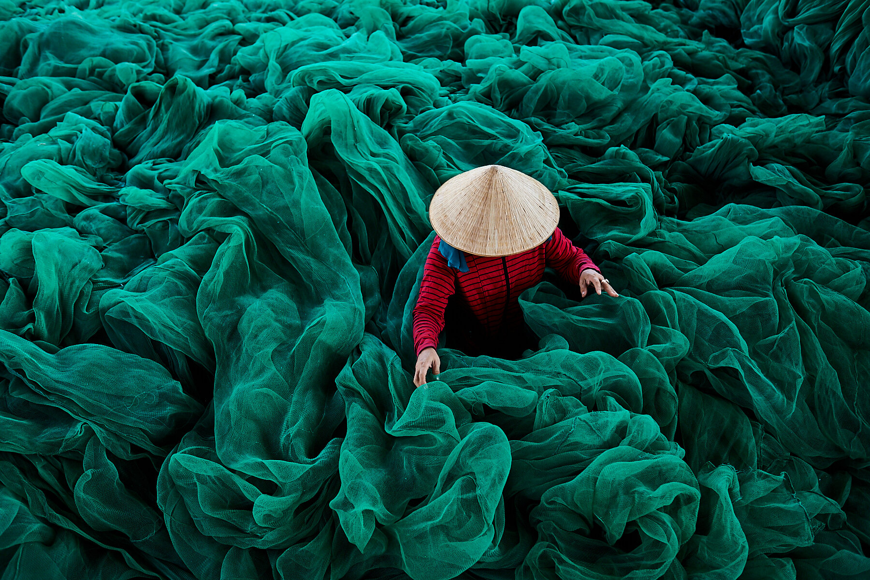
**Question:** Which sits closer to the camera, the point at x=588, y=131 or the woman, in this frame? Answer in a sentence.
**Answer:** The woman is nearer.

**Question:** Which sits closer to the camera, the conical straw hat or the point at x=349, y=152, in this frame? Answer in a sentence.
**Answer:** The conical straw hat is nearer.

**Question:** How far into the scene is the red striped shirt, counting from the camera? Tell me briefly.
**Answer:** Roughly 2.20 m.

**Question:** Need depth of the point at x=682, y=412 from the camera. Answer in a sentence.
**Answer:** It's roughly 1.95 m from the lens.

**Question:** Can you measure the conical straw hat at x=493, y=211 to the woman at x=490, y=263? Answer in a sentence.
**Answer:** My estimate is 0.25 m.

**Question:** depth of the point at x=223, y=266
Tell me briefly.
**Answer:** 2.12 m, roughly.

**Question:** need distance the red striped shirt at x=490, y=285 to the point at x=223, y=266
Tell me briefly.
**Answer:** Just about 0.91 m.

